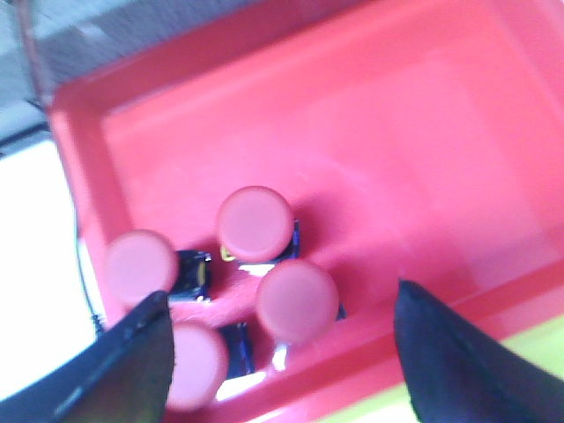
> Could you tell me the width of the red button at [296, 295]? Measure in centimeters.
3.8 centimeters
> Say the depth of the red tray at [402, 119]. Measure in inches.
11.6 inches
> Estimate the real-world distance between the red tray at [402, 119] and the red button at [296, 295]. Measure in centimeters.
15.8 centimeters
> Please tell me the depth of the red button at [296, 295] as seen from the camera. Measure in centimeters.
19.6 centimeters
